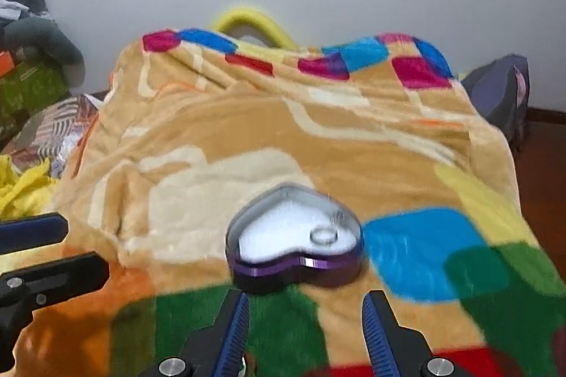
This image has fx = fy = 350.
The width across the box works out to 99 millimetres.
